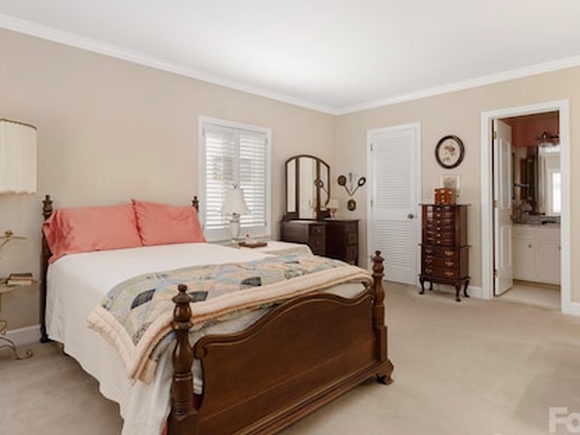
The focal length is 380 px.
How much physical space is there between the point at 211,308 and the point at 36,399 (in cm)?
146

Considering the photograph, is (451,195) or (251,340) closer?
(251,340)

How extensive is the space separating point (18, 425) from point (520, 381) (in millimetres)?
3021

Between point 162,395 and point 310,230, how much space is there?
3.50 meters

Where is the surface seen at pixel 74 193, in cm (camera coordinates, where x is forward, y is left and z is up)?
(318, 193, 22)

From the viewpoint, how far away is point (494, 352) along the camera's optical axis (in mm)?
3238

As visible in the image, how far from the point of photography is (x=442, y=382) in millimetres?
2667

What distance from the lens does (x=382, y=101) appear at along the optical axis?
217 inches

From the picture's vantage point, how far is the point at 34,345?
2946 millimetres

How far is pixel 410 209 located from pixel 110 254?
13.1ft

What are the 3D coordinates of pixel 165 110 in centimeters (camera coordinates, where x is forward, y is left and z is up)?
(382, 133, 113)

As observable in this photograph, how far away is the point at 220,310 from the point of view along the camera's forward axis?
5.47ft

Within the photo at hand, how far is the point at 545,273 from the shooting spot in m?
5.68

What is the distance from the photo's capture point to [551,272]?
5.63 meters

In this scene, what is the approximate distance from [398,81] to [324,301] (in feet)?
11.5

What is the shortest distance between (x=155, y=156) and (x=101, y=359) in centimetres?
233

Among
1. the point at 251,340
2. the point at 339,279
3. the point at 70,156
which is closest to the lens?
the point at 251,340

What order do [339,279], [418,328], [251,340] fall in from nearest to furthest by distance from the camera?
[251,340] < [339,279] < [418,328]

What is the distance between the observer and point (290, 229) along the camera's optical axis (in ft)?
16.6

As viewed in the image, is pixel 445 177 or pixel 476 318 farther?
pixel 445 177

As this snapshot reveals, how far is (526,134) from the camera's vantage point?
613cm

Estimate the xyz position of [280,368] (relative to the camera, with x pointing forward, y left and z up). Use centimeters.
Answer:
(193, 6, -73)

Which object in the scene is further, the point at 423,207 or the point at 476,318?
the point at 423,207
